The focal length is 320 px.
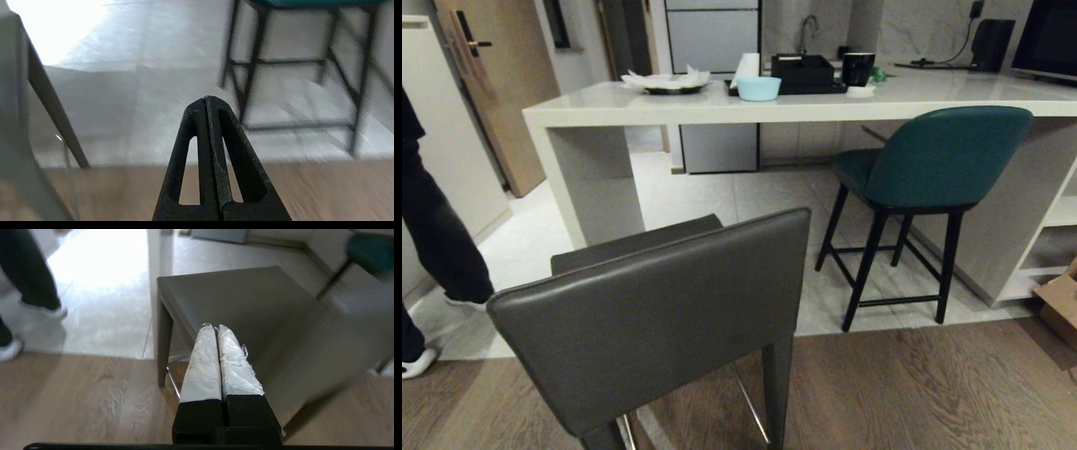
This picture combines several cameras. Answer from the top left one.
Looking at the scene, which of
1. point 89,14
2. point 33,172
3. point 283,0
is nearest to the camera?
point 33,172

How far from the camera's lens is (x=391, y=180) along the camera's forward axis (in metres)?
1.022

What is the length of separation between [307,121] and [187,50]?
2.160 feet

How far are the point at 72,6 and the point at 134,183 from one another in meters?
1.379

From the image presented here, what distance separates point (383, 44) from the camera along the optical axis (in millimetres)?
1261

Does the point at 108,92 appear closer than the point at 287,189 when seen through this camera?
No

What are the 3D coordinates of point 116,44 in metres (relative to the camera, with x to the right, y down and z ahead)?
(-0.410, -0.337, 1.626)

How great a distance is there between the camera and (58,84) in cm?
141.2

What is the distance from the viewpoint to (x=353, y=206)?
0.963 m

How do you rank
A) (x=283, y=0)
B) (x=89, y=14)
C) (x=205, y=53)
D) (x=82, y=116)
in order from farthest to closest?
(x=89, y=14) → (x=205, y=53) → (x=82, y=116) → (x=283, y=0)

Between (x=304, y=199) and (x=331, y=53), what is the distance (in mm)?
536

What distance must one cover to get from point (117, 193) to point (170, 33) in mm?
946

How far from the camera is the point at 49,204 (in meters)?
0.496

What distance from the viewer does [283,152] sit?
43.64 inches

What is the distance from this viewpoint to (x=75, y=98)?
1.340 m

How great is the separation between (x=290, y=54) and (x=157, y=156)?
0.818 meters

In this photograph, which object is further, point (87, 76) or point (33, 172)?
point (87, 76)

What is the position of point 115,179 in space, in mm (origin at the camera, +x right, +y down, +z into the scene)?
(-269, 228, 1052)

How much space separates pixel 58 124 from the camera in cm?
88.2

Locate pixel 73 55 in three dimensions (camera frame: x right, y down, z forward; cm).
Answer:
(-60.9, -27.4, 157.2)

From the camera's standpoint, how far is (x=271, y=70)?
1.428 m

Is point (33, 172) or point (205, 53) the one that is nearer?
point (33, 172)

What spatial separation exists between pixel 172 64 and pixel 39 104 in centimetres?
60.0
